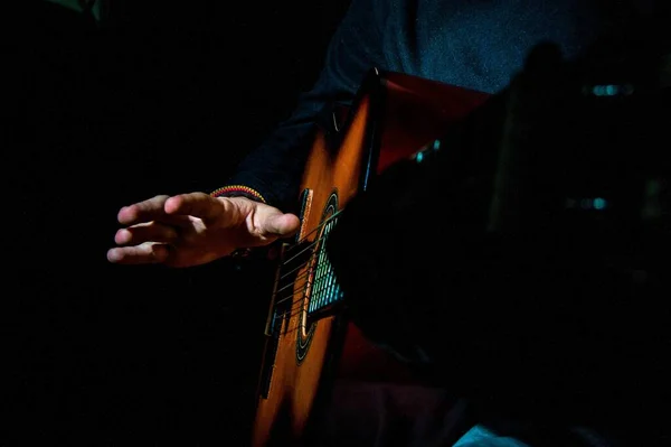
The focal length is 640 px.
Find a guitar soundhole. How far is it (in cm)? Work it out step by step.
Pixel: (319, 281)
Endpoints: (301, 360), (334, 192)
Apparent size = sqrt((334 - 301)^2 + (360 - 192)^2) = 171 px
True size: about 12.0 cm
Distance = focal length * true size / apparent size = 640 * 12.0 / 171 = 44.9 cm
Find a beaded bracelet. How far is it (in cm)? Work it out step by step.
Pixel: (239, 193)
Endpoints: (236, 185), (244, 258)
Apparent size = sqrt((244 - 236)^2 + (258 - 185)^2) = 73 px
True size: about 6.7 cm
Distance = focal length * true size / apparent size = 640 * 6.7 / 73 = 58.7 cm
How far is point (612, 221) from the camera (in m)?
0.24
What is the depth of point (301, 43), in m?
0.80
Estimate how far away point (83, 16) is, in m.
0.76
